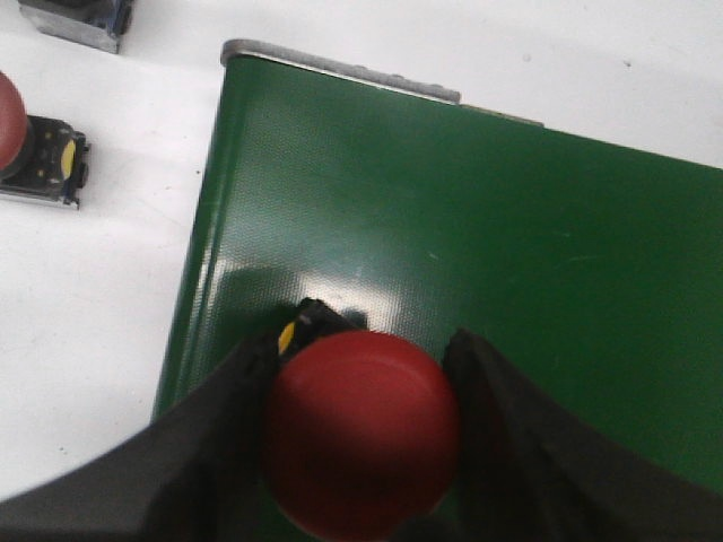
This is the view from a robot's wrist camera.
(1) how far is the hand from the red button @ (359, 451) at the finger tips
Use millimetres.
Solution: 15 mm from the fingertips.
